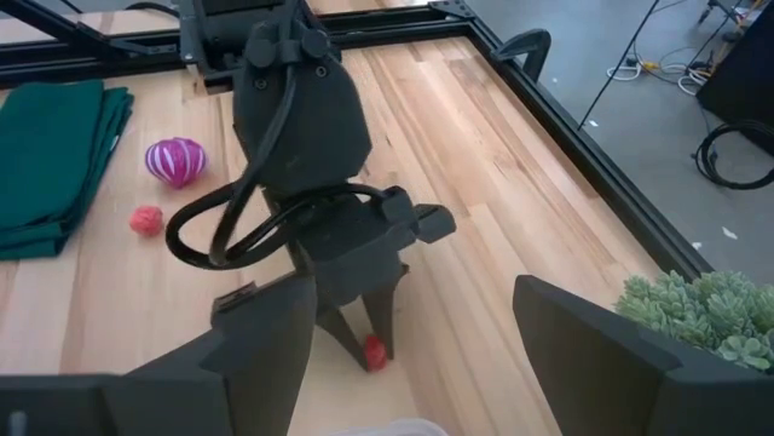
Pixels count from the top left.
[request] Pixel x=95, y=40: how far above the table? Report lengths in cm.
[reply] 4.7 cm.
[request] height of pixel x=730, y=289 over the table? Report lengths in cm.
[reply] 11.9 cm.
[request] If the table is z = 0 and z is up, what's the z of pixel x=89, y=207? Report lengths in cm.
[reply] 0.0 cm.
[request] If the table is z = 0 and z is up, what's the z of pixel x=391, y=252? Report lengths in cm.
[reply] 12.8 cm.
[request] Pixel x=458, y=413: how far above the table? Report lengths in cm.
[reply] 0.0 cm.
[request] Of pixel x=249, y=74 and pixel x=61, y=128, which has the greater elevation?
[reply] Pixel x=249, y=74.
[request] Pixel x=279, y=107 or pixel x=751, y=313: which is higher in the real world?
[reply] Pixel x=279, y=107.
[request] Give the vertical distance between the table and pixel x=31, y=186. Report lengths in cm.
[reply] 2.2 cm.
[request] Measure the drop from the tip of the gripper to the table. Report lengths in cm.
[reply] 21.8 cm.
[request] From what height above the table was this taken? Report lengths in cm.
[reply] 31.5 cm.
